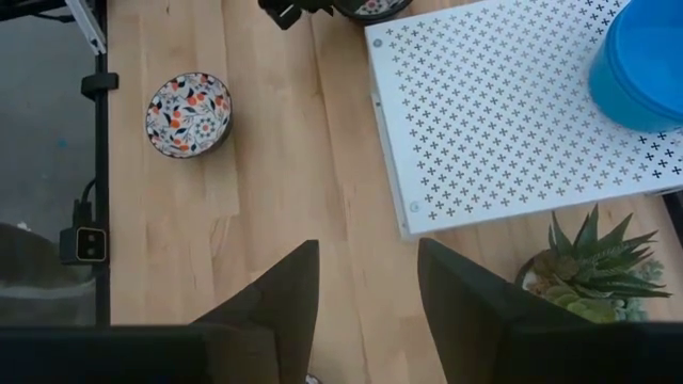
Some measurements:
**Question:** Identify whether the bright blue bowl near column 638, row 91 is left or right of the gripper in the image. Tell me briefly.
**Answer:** Looks like right.

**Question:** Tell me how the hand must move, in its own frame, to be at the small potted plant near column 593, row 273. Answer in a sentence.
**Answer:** It's 22.6 centimeters right, 12.4 centimeters down and 17.6 centimeters forward in the gripper's frame.

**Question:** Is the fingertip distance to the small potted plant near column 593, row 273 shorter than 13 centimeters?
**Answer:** No.

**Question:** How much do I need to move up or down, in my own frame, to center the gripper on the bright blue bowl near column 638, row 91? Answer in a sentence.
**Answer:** Go 3.8 centimeters up.

